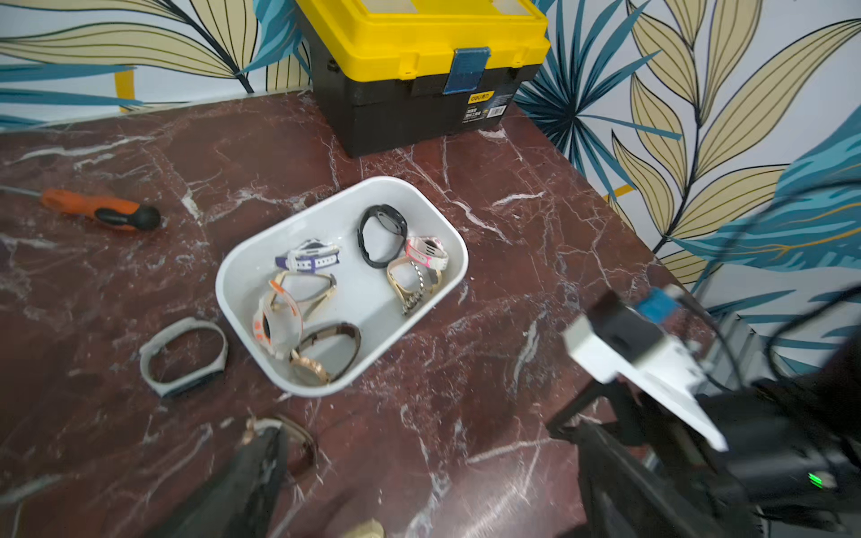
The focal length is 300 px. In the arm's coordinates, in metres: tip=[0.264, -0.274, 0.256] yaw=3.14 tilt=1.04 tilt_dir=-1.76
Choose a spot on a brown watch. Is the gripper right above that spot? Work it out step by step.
Brown watch: pixel (305, 436)
Where the gripper would land: (353, 455)
Gap right in the image ≈ -0.047 m
Gap up in the image ≈ 0.014 m
Image right, in the arm's axes = (cos(yaw), sin(yaw)) = (cos(3.14), sin(3.14)) = (-1.000, 0.002)
Image up, in the arm's axes = (-sin(yaw), cos(yaw)) = (-0.002, -1.000)
Move = gap right × image right + gap up × image up = -0.047 × (-1.000, 0.002) + 0.014 × (-0.002, -1.000) = (0.047, -0.014) m
New position = tip + move = (0.264, -0.274) + (0.047, -0.014) = (0.311, -0.288) m
Length of the move = √(0.047² + (-0.014)²) = 0.049 m
Lined up (within 0.02 m)? 0.049 ≥ 0.02, so no
